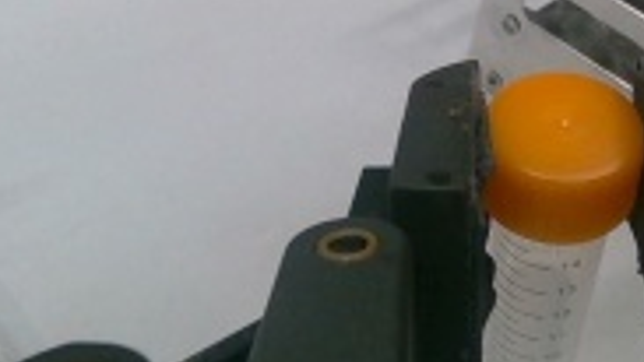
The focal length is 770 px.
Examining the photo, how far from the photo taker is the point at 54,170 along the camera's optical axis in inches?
11.21

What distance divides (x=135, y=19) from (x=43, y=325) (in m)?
0.145

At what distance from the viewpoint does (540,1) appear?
0.281 m

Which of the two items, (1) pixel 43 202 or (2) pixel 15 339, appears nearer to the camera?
(2) pixel 15 339

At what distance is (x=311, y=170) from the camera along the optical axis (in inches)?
11.41

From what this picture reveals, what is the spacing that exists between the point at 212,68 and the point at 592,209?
0.839 ft

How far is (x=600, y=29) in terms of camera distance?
0.869ft

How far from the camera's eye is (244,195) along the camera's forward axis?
0.923 feet

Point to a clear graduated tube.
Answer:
(533, 342)

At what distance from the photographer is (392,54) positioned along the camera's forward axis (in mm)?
337

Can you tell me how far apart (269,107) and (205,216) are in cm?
5.8

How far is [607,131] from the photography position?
0.086 m

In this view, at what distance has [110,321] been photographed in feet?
0.812

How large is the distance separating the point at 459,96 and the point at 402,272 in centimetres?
3.1

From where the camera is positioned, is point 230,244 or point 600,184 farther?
point 230,244

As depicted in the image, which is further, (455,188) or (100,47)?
(100,47)

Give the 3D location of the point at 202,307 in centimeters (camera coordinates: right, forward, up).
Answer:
(-3.5, 25.2, -3.8)

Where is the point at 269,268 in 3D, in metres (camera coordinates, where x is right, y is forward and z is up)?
(-0.016, 0.261, -0.028)
